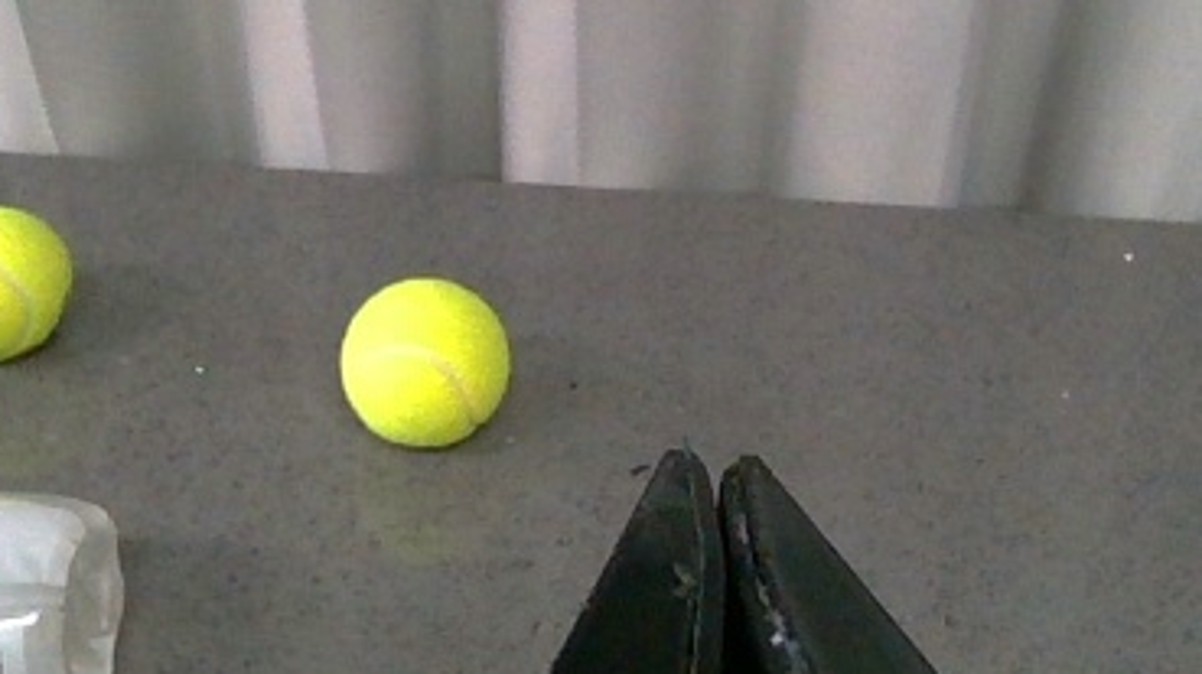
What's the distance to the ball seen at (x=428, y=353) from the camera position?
Depth: 50.5 centimeters.

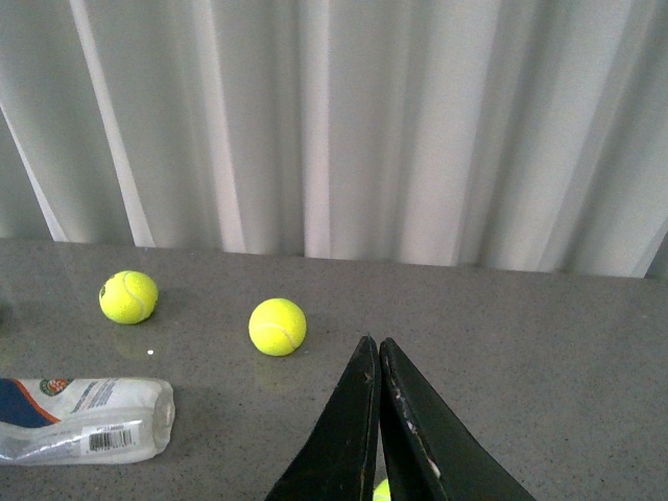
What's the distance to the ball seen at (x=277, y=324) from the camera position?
Depth: 47.4 centimeters.

